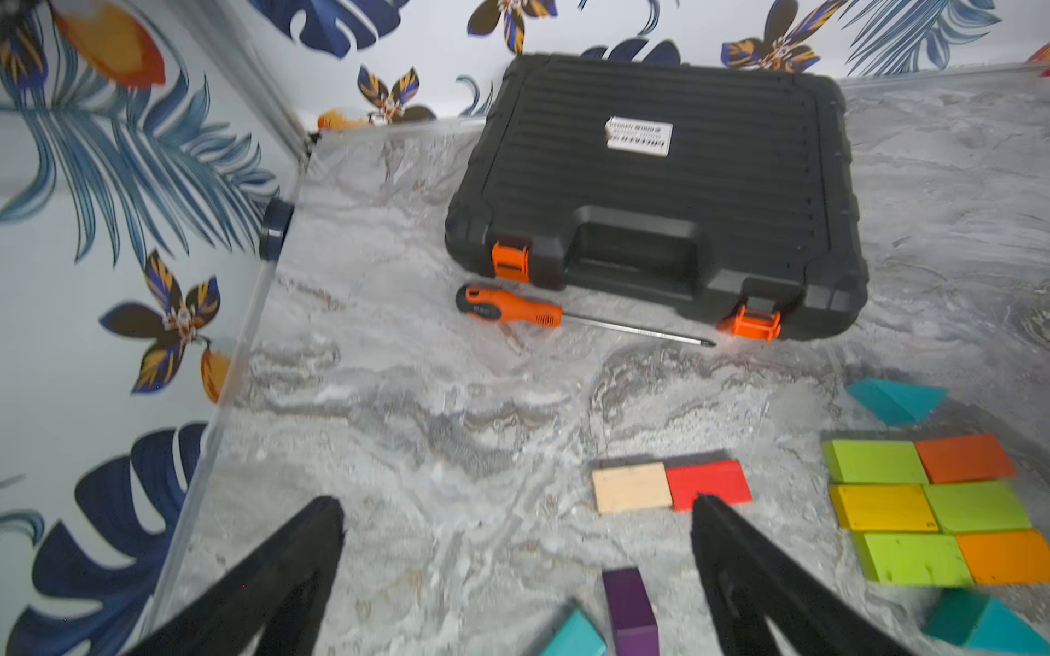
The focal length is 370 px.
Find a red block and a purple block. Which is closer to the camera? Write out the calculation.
Red block: at (716, 479), depth ≈ 29.4 cm
Purple block: at (636, 632), depth ≈ 25.1 cm
Compare the depths: 25.1 < 29.4
Closer: purple block
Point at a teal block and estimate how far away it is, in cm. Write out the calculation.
Location: (902, 404)
Edges: (891, 425), (897, 382)
Apparent size = sqrt((897 - 891)^2 + (425 - 382)^2) = 43 px
Physical size ≈ 3.6 cm
Distance from the camera = focal length * physical size / apparent size = 370 * 3.6 / 43 = 31.0 cm
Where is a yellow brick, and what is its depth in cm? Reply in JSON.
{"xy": [869, 507], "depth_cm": 27.7}
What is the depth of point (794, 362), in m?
0.340
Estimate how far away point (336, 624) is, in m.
0.293
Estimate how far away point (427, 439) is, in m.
0.346
